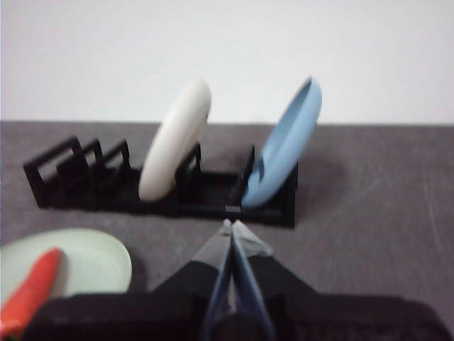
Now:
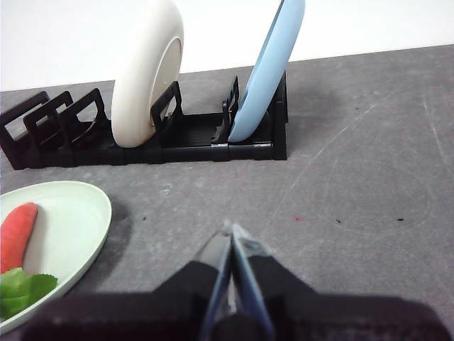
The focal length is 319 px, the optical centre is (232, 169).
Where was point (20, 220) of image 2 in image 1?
[46, 266]
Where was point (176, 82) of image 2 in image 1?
[198, 145]
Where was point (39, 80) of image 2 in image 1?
[66, 115]
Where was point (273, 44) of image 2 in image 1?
[291, 135]
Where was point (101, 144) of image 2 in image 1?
[123, 192]
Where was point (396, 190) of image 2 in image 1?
[394, 274]
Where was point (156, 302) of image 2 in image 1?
on the gripper
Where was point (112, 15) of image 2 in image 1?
[143, 67]
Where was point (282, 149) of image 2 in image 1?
[291, 218]
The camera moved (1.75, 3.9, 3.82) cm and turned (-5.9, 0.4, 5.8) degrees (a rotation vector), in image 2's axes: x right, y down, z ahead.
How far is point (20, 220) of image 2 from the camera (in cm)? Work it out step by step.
In image 1: (46, 266)
Lens distortion: small
Without the rotation = (46, 266) rotated by (5.9, -0.4, -5.8) degrees = (57, 249)
Disparity in x = 57 - 20 = 37 px
Pixels from centre = 57 - 232 = -175 px
Depth = (focal length × move right - pixels from centre × move ahead) / disparity = (319 × 1.75 - (-175) × 3.82) / 37 = (558.25 - (-668.5)) / 37 = 1226.75 / 37 = 33.2 cm
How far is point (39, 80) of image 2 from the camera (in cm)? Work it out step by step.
In image 1: (66, 115)
Lens distortion: small
Without the rotation = (66, 115) rotated by (5.9, -0.4, -5.8) degrees = (53, 98)
Disparity in y = 98 - 80 = 18 px
Pixels from centre = 98 - 169 = -71 px
Depth = (focal length × move down - pixels from centre × move ahead) / disparity = (319 × 3.9 - (-71) × 3.82) / 18 = (1244.1 - (-271.22)) / 18 = 1515.32 / 18 = 84.2 cm
